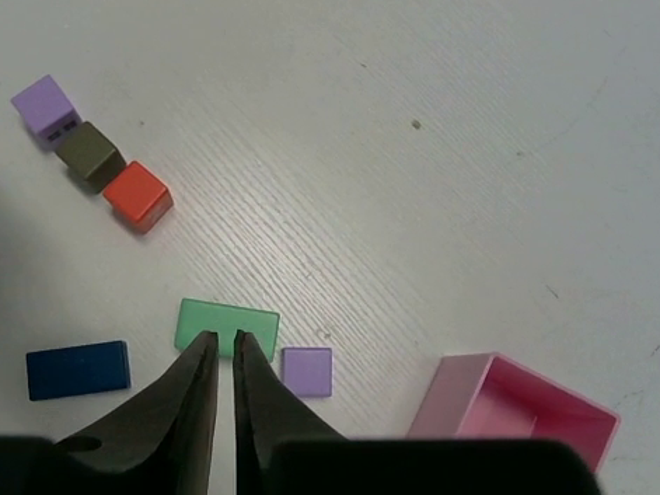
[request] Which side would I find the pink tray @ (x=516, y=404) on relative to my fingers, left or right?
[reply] right
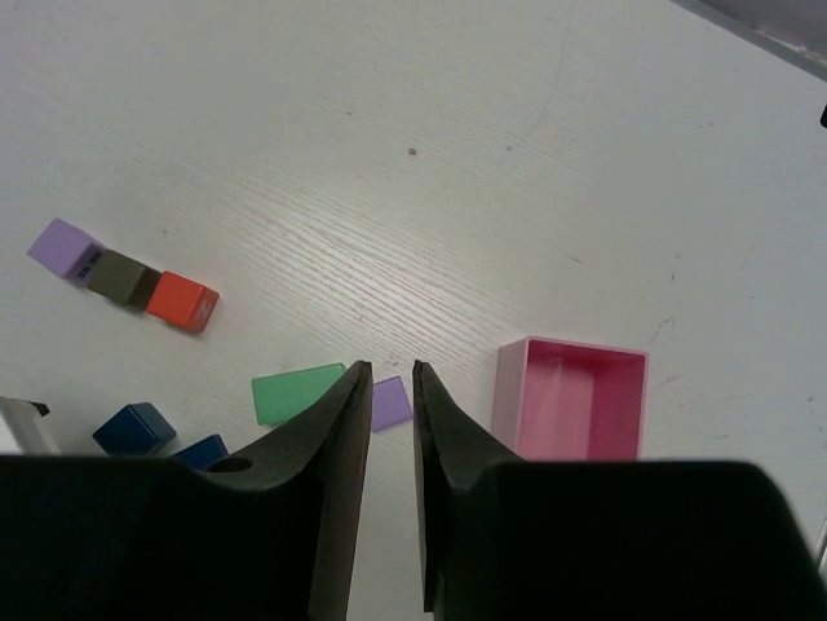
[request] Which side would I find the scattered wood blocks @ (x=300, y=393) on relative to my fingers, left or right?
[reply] left
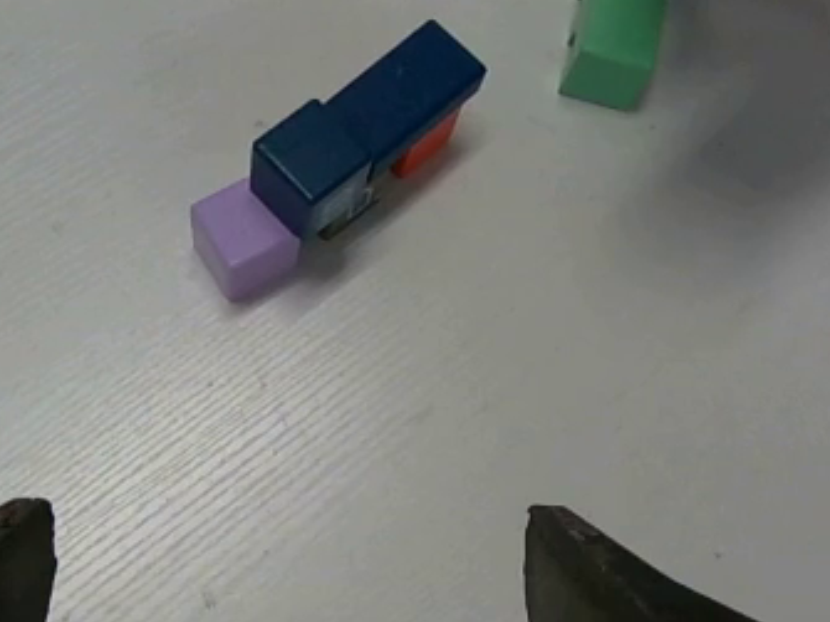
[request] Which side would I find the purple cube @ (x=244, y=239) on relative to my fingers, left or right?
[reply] left
